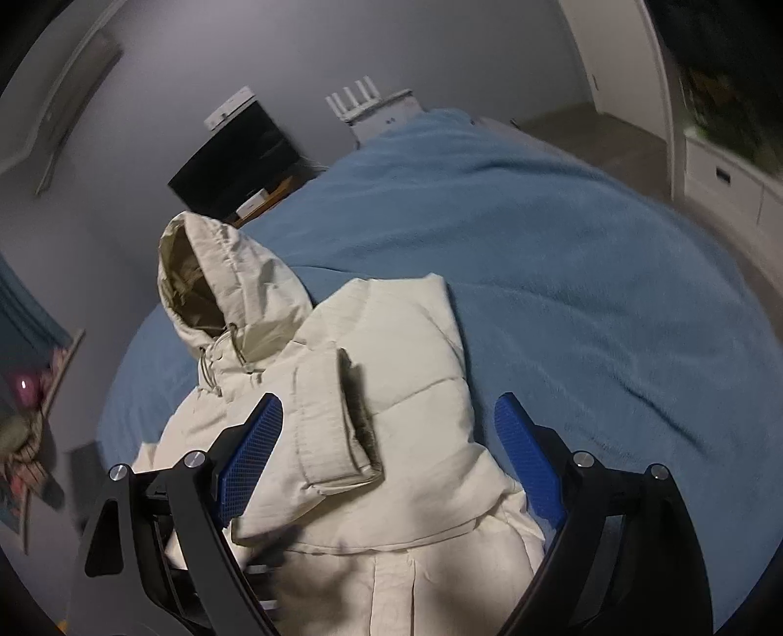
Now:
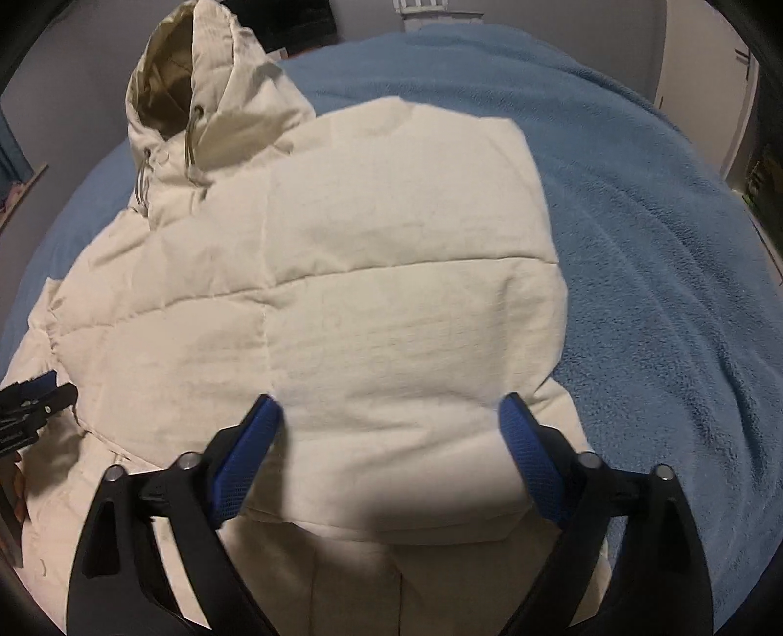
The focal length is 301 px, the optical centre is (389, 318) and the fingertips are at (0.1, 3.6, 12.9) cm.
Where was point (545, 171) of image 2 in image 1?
[463, 300]
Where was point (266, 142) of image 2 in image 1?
[287, 337]
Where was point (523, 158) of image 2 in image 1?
[441, 309]
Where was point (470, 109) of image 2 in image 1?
[410, 262]
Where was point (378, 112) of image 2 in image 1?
[349, 299]
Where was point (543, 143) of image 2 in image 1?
[462, 271]
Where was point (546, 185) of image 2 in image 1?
[462, 317]
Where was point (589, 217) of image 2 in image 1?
[495, 327]
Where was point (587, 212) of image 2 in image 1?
[493, 323]
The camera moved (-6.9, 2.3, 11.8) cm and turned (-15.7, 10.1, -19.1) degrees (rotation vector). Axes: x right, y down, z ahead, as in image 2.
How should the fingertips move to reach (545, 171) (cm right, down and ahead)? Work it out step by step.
Match in image 1: (463, 300)
Lens distortion: too large to triangulate
Estimated depth ~ 16.6 cm
Right of the camera ~ 10.5 cm
Down from the camera ~ -10.0 cm
Offset = (right, down, depth) - fingertips = (10.5, -10.0, 16.6) - (0.1, 3.6, 12.9) = (10.4, -13.6, 3.7) cm
Between the fingers? no
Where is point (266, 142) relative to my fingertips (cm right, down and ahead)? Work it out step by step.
Match in image 1: (287, 337)
Lens distortion: too large to triangulate
Estimated depth ~ 20.3 cm
Right of the camera ~ -10.1 cm
Down from the camera ~ -14.6 cm
Offset = (right, down, depth) - fingertips = (-10.1, -14.6, 20.3) - (0.1, 3.6, 12.9) = (-10.2, -18.2, 7.4) cm
Between the fingers? no
